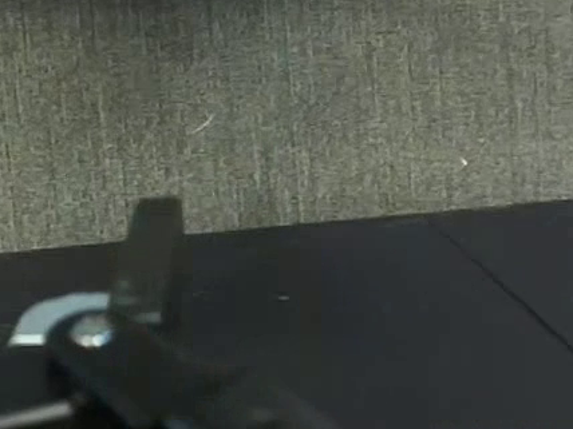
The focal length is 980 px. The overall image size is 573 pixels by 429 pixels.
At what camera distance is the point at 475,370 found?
0.709m

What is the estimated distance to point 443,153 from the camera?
1.174 metres

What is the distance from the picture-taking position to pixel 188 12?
1.119 m

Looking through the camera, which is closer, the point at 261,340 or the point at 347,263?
the point at 261,340

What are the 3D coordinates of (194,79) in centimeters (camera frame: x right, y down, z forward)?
(-10.7, -15.9, 113.6)

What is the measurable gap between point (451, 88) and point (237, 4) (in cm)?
27.2

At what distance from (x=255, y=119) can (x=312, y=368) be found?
469mm

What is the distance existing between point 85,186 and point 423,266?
428mm

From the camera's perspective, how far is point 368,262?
3.238 ft

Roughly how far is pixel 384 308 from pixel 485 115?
1.309 feet

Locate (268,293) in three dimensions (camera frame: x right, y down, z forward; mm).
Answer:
(-17, 72, 919)

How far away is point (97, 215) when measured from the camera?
3.824 feet

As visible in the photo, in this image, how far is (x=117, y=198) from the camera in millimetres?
1162

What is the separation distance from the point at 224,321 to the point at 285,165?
0.345 meters

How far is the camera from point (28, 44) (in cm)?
111.7

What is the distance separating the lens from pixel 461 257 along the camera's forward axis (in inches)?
38.59

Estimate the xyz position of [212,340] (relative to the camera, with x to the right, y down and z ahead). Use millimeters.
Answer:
(-61, 102, 818)

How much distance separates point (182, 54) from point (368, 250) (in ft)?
1.050

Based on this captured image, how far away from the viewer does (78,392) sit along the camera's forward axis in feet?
0.356
